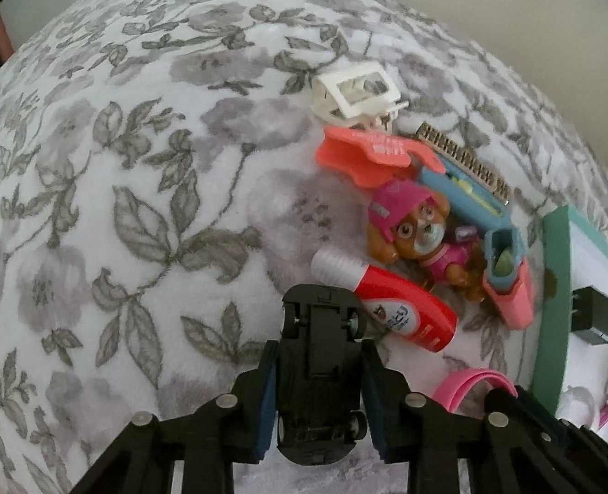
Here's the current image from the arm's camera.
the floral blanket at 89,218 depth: 13.2 cm
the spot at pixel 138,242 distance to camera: 13.2 cm
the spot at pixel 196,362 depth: 11.9 cm
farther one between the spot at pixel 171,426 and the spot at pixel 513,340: The spot at pixel 513,340
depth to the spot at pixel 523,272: 10.0 cm
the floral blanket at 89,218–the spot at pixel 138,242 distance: 4.2 cm
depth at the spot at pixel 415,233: 12.3 cm
